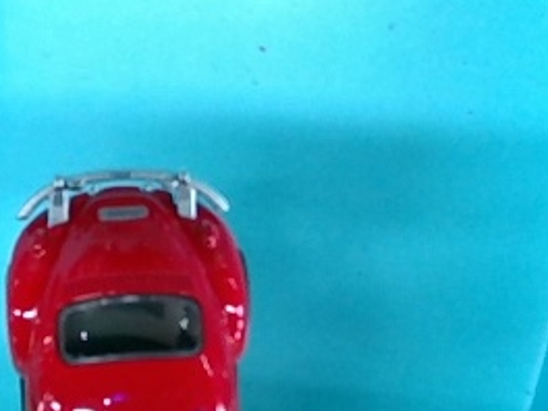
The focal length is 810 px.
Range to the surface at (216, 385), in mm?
136 millimetres
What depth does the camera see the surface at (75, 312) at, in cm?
13.3 centimetres
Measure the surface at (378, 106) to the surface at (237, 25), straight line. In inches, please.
1.9 inches
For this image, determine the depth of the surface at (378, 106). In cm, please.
25.0 centimetres
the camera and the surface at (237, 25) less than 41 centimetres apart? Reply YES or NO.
YES
